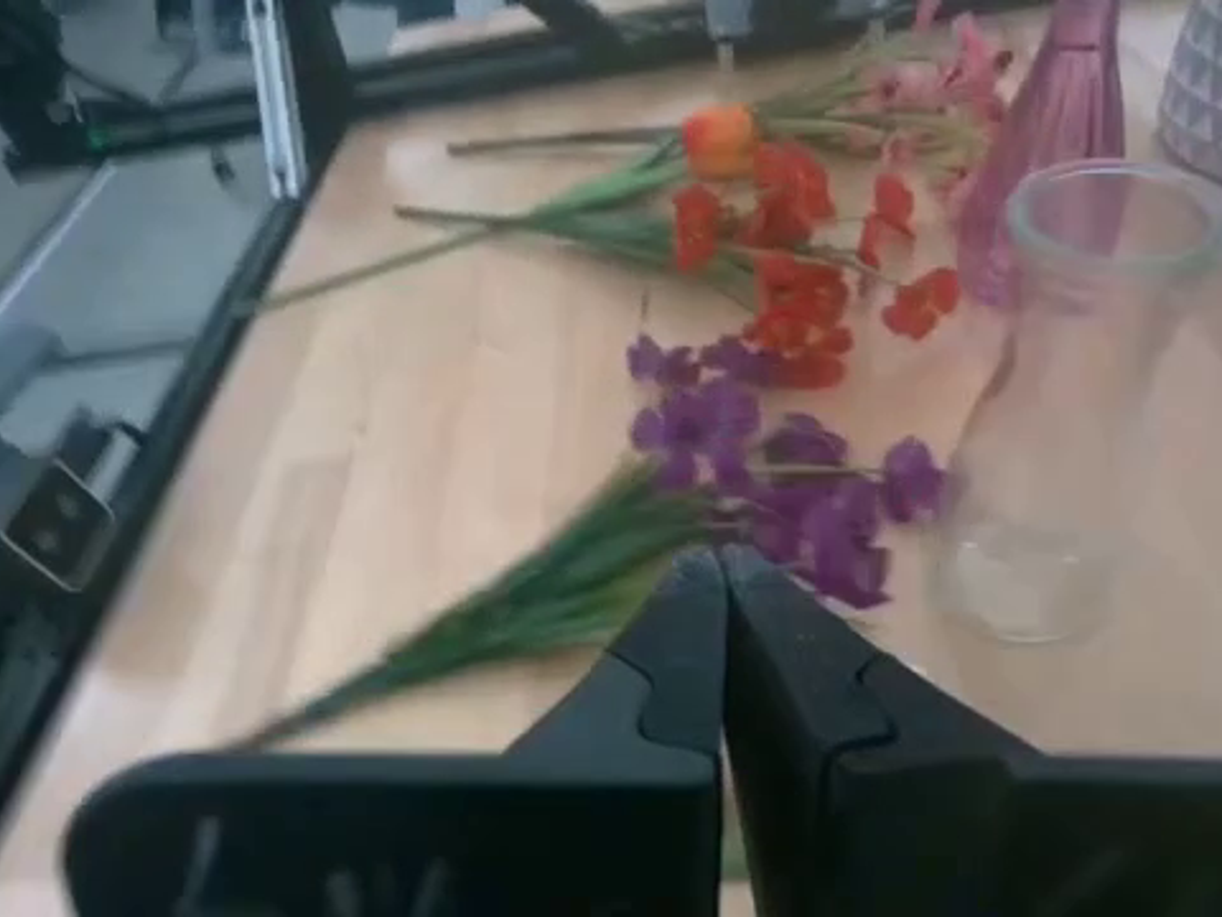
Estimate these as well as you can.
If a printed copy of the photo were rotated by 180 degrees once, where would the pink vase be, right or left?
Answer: Left
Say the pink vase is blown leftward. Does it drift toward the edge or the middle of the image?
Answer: The middle
